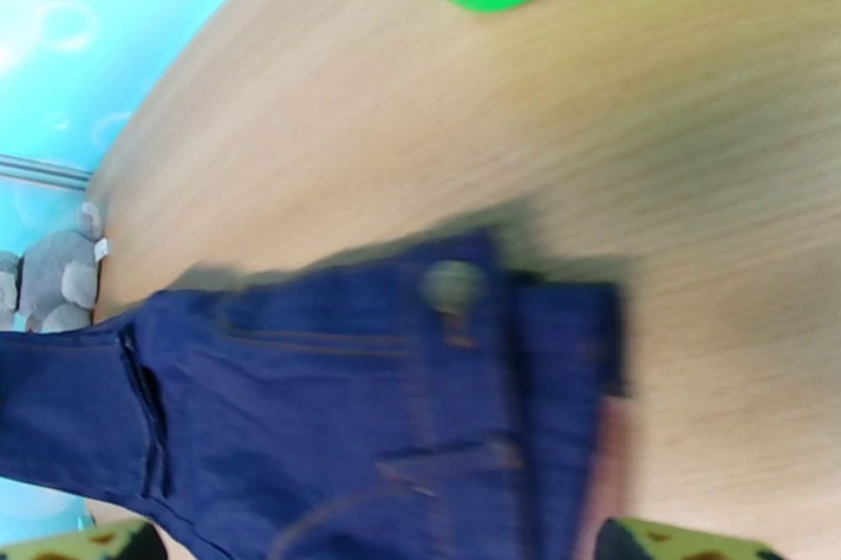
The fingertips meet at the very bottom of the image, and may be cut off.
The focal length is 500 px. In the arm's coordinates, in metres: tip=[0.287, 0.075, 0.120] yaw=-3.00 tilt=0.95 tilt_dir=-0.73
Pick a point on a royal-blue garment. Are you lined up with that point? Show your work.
Royal-blue garment: pixel (370, 450)
Where the gripper would land, going straight down: (577, 481)
Gap right in the picture ≈ -0.105 m
Gap up in the picture ≈ 0.010 m
Picture right, in the arm's axes = (cos(yaw), sin(yaw)) = (cos(-3.00), sin(-3.00)) = (-0.990, -0.141)
Picture up, in the arm's axes = (-sin(yaw), cos(yaw)) = (0.141, -0.990)
Move = gap right × picture right + gap up × picture up = -0.105 × (-0.990, -0.141) + 0.010 × (0.141, -0.990) = (0.105, 0.005) m
New position = tip + move = (0.287, 0.075) + (0.105, 0.005) = (0.392, 0.080) m
Distance to move = √(0.105² + 0.005²) = 0.105 m
Lined up (within 0.02 m)? 0.105 ≥ 0.02, so no
